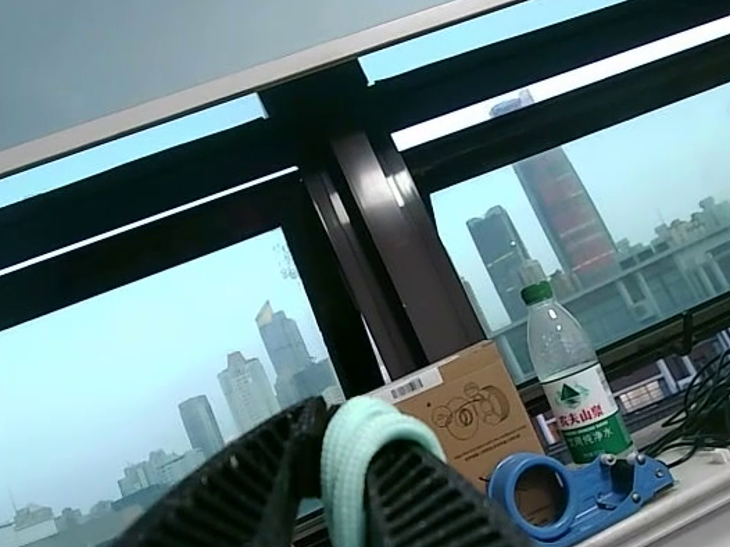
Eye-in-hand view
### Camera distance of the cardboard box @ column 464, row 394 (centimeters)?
I'd estimate 44.4 centimeters.

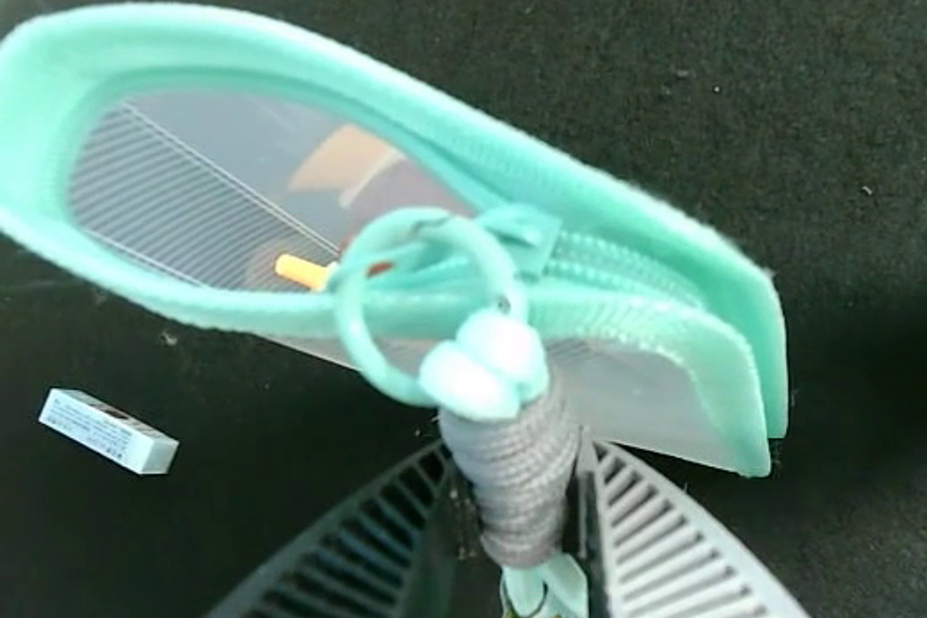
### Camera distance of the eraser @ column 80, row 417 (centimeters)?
I'd estimate 35.3 centimeters.

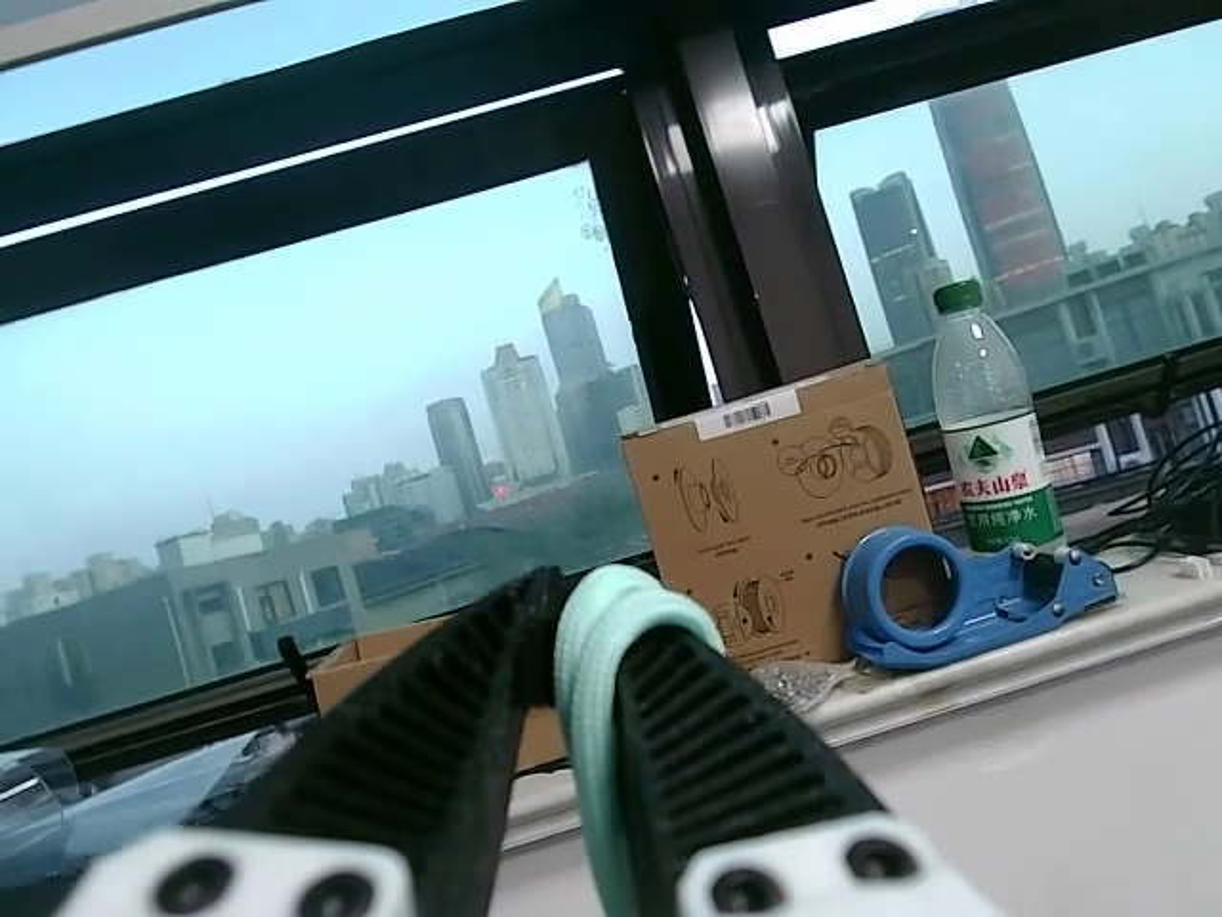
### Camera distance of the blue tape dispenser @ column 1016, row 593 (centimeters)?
I'd estimate 39.6 centimeters.

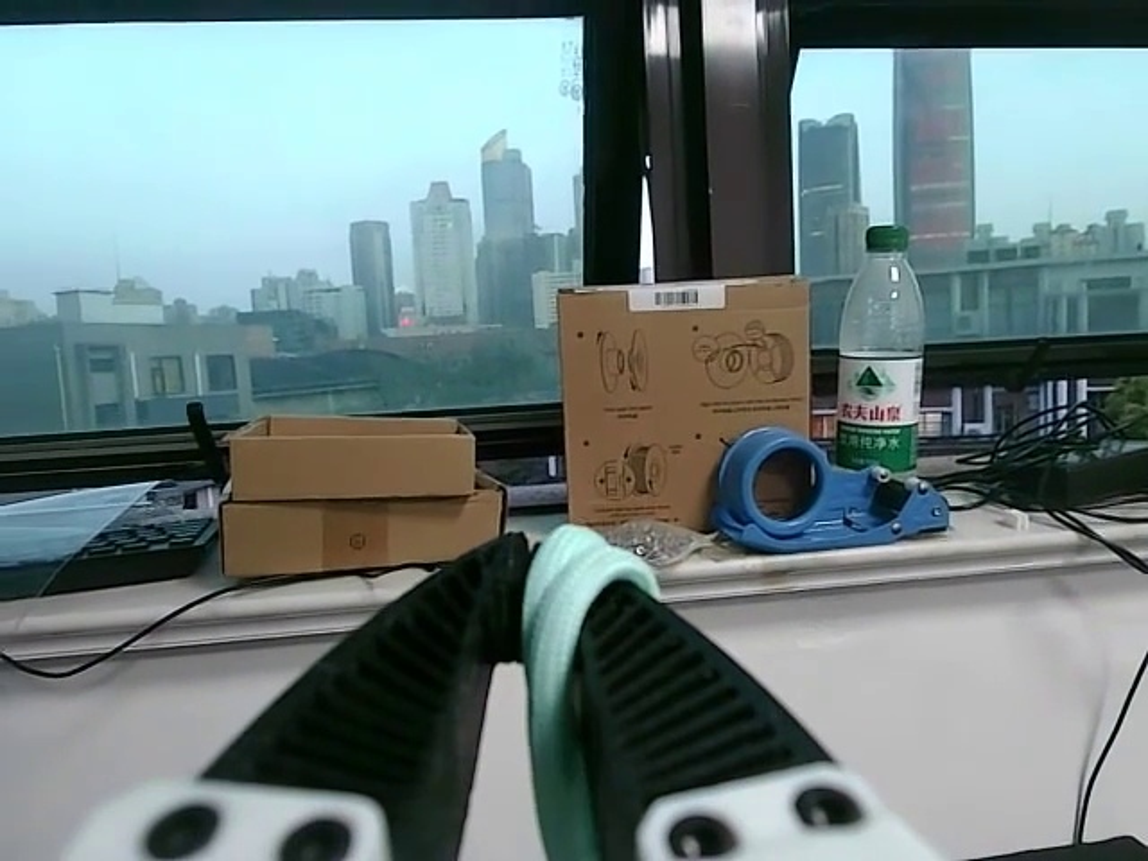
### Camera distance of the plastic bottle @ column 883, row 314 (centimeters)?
I'd estimate 44.3 centimeters.

